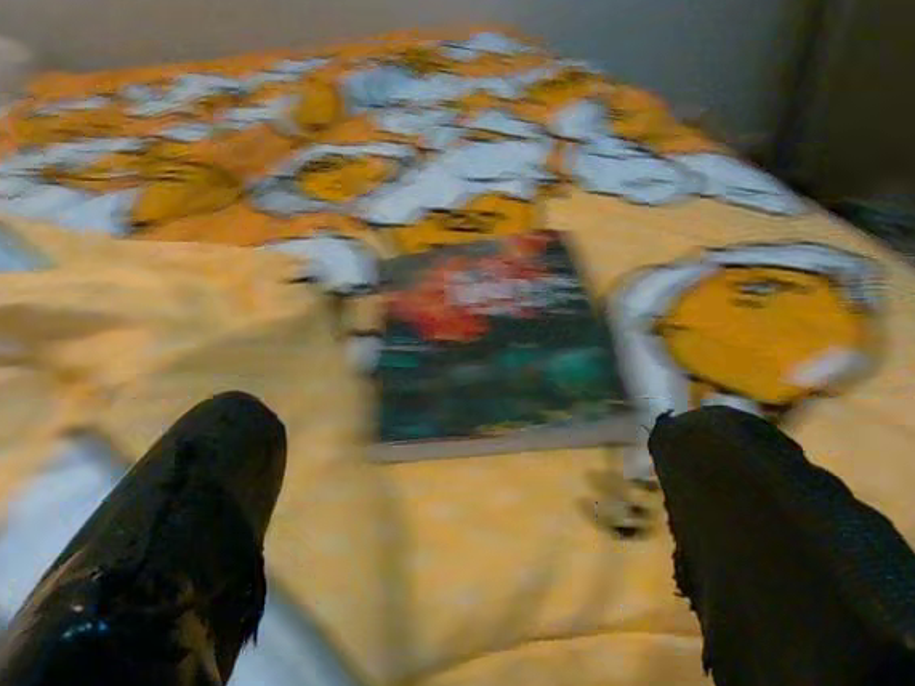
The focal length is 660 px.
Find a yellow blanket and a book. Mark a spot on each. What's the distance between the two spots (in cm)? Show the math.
Yellow blanket: at (476, 582), depth ≈ 27.1 cm
Book: at (499, 364), depth ≈ 36.2 cm
Gap across the image ≈ 9.3 cm
Depth gap = 36.2 − 27.1 = 9.1 cm
Distance = √(gap across the image² + depth gap²) = √(9.3² + 9.1²) = 13.0 cm
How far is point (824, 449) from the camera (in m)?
0.304
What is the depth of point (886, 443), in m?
0.308
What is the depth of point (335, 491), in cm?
28.4
